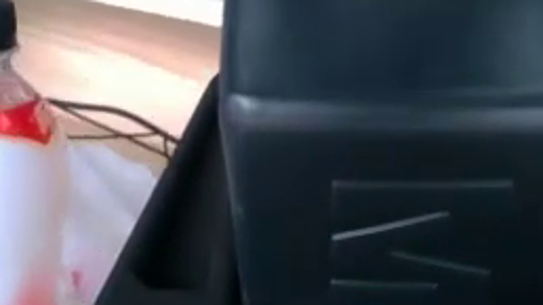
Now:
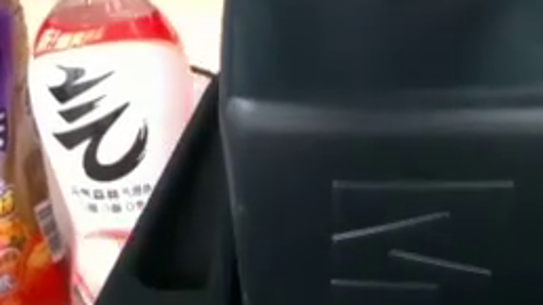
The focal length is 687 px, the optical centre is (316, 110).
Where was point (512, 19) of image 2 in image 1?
on the gripper
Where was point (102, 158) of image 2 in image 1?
out of view
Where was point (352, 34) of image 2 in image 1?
on the gripper
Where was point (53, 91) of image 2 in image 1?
out of view
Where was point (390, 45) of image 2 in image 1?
on the gripper
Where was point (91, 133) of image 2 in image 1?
out of view
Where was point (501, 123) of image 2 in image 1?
on the gripper
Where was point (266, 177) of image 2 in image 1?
on the gripper
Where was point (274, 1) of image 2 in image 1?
on the gripper
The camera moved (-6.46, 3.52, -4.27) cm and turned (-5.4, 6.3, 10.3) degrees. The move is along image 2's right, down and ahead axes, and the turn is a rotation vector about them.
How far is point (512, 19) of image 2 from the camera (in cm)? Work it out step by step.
Same point in image 1: it moves with the camera, so can't triangulate
Estimated depth ≈ 6.3 cm
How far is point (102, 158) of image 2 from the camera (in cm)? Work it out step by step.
Same point in image 1: out of view, so can't triangulate
Estimated depth ≈ 26.2 cm
